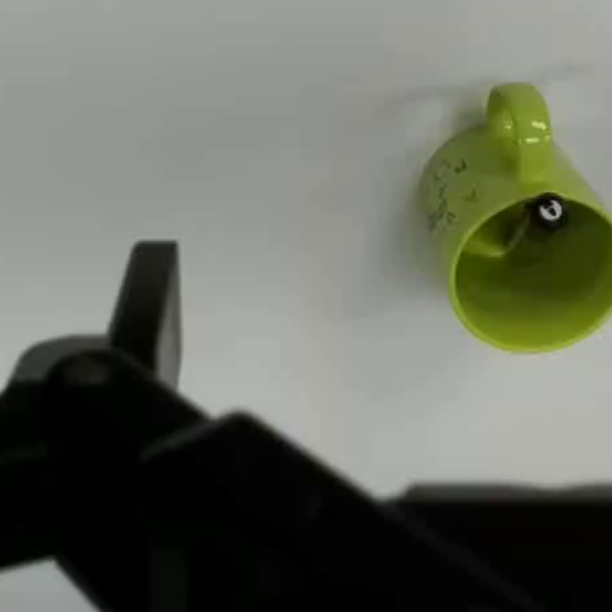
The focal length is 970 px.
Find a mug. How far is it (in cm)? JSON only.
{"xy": [517, 288], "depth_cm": 50.2}
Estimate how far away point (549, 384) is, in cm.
59.3
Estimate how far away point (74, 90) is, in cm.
51.3
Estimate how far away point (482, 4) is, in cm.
49.4
